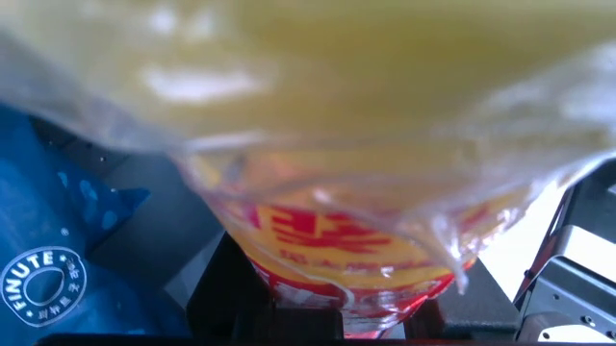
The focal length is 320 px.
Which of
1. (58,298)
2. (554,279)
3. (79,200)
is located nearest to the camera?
(58,298)

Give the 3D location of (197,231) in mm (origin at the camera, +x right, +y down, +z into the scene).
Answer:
(-104, 51, 297)

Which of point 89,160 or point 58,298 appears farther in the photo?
point 89,160

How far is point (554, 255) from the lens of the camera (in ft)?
1.169

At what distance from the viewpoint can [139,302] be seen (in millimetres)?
168

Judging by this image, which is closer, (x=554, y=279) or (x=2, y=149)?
(x=2, y=149)

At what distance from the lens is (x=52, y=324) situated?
0.410 ft

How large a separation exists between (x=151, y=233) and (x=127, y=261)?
0.032 metres

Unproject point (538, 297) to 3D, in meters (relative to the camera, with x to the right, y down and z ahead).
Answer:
(0.260, 0.136, 0.351)

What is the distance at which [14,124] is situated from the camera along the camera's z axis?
15.2cm

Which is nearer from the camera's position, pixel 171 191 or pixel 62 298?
pixel 62 298

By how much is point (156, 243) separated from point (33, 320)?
172 millimetres

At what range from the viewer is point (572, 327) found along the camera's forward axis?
0.321 meters

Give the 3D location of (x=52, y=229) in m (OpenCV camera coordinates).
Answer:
(-0.111, 0.023, 0.135)

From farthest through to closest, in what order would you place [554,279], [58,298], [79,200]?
[554,279]
[79,200]
[58,298]

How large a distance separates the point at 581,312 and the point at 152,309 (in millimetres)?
421

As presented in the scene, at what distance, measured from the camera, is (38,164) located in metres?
0.153

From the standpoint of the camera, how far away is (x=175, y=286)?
266mm

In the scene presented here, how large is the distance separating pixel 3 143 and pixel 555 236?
0.499 metres

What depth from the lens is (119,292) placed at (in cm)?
15.6

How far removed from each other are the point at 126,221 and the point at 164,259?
0.186 ft

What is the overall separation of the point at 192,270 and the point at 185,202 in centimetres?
7.5

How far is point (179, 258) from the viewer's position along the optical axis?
0.282 m
